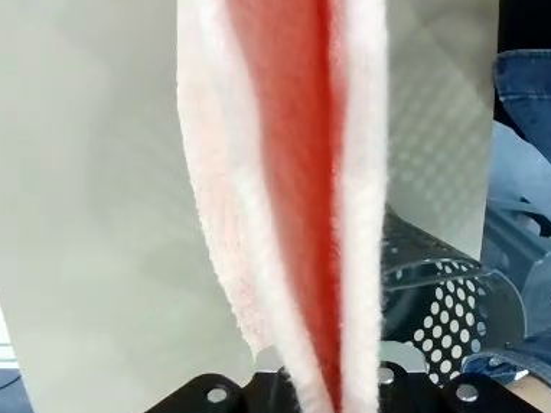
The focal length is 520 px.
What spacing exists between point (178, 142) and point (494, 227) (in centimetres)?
114.9

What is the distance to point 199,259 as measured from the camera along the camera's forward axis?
0.57 meters

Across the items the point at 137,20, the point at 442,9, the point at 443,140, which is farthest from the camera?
the point at 443,140

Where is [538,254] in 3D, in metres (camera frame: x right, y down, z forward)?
(0.687, 0.134, 1.242)

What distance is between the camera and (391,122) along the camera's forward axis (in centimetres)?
55.8

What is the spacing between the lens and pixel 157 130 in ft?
1.71

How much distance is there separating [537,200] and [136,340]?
5.135 ft

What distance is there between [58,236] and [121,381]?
20.5cm

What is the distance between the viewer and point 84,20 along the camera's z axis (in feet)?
1.55

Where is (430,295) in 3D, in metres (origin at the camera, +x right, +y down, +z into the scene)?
(0.186, 0.109, 0.606)

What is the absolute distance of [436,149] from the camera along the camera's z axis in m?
0.58

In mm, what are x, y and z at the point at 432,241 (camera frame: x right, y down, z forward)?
(128, 30, 413)

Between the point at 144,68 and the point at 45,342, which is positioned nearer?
the point at 144,68

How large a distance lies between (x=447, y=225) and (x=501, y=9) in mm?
269

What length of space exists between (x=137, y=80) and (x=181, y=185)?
11.9 centimetres

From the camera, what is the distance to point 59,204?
20.79 inches

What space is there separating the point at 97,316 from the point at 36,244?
0.361 ft

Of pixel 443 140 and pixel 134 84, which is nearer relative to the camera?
pixel 134 84

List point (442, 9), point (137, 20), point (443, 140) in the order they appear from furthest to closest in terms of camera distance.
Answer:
1. point (443, 140)
2. point (442, 9)
3. point (137, 20)

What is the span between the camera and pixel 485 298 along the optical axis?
48.2 centimetres

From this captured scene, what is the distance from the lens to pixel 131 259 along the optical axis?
562 millimetres

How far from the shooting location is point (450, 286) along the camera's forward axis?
0.56 m

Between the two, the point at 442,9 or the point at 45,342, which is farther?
the point at 45,342
